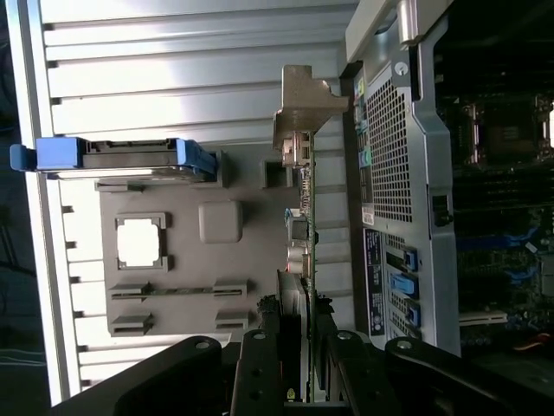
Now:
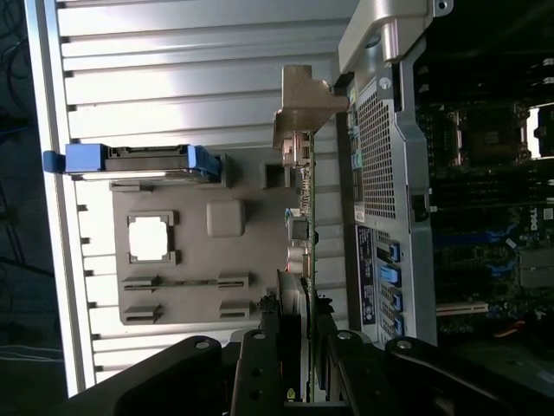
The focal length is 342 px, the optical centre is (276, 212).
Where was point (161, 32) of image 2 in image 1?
[155, 19]
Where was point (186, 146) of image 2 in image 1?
[175, 140]
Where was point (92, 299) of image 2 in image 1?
[78, 308]
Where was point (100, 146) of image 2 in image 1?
[77, 140]
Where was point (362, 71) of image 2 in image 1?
[371, 60]
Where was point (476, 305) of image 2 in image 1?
[494, 315]
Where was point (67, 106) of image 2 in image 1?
[51, 99]
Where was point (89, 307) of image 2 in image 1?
[75, 316]
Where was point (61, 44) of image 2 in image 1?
[44, 32]
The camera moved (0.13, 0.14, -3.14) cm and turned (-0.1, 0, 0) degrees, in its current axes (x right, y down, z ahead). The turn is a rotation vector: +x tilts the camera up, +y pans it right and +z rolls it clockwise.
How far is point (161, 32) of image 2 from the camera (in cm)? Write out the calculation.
Same point in image 1: (155, 19)
Lens distortion: small
Corrected for the turn = (155, 19) rotated by (0.1, 0, 0) degrees = (155, 18)
Disparity in y = 18 − 32 = -14 px
Pixels from centre = 18 − 212 = -194 px
Depth = (focal length × move down − pixels from centre × move ahead) / disparity = (342 × 0.14 − (-194) × (-3.14)) / (-14) = (47.88 − 609.16) / (-14) = -561.28 / (-14) = 40.1 cm
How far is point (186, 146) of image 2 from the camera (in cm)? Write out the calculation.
Same point in image 1: (175, 140)
Lens distortion: small
Corrected for the turn = (175, 140) rotated by (0.1, 0, 0) degrees = (175, 139)
Disparity in x = 175 − 186 = -11 px
Pixels from centre = 175 − 276 = -101 px
Depth = (focal length × move right − pixels from centre × move ahead) / disparity = (342 × 0.13 − (-101) × (-3.14)) / (-11) = (44.46 − 317.14) / (-11) = -272.68 / (-11) = 24.8 cm
